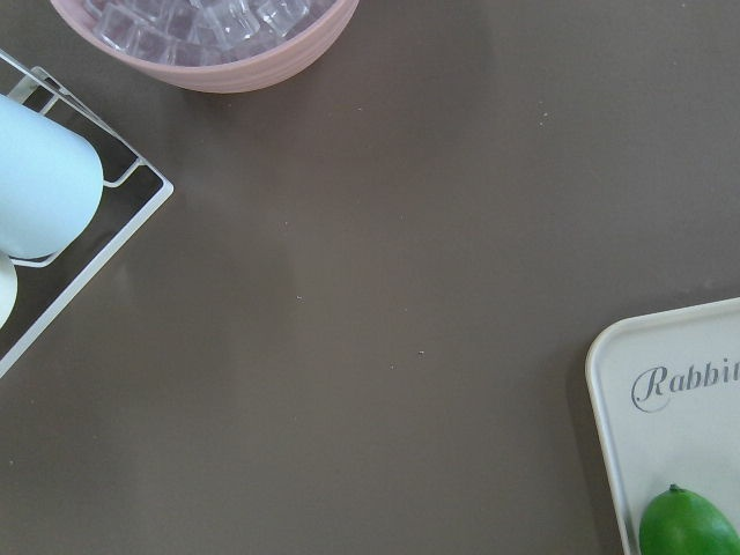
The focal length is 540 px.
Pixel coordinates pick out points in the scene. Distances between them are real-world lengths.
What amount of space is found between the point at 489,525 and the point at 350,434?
0.350 ft

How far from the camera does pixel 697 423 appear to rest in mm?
347

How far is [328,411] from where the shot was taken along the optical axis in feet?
1.17

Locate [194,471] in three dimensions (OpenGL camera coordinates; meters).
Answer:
(-0.117, -0.126, -0.357)

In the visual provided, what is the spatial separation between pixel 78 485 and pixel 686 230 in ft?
1.45

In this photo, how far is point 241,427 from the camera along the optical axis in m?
0.36

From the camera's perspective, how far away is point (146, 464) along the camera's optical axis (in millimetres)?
358

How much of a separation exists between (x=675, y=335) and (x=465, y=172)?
0.17 m

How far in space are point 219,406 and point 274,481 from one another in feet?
0.20

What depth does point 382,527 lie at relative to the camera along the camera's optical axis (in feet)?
1.15

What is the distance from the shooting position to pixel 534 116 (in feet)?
1.22

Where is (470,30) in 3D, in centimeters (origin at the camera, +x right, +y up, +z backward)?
(7.0, 17.7, -38.0)

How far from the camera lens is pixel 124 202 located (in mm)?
372

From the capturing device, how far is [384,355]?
14.16 inches

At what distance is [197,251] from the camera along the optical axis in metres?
0.37

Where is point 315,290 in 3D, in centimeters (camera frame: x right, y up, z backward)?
(-3.8, -0.7, -36.5)

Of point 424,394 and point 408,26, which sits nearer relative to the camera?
point 424,394

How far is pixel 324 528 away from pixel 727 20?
17.53 inches

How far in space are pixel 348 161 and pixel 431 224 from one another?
0.07 metres

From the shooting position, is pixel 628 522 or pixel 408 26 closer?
pixel 628 522
